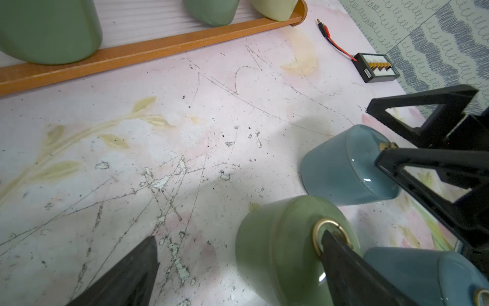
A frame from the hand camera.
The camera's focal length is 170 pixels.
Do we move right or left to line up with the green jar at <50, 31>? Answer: Left.
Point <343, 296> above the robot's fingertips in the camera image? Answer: No.
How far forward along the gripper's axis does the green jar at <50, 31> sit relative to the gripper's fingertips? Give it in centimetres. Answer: Something like 8.2 cm.
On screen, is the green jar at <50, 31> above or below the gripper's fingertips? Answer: In the picture, the green jar at <50, 31> is above the gripper's fingertips.
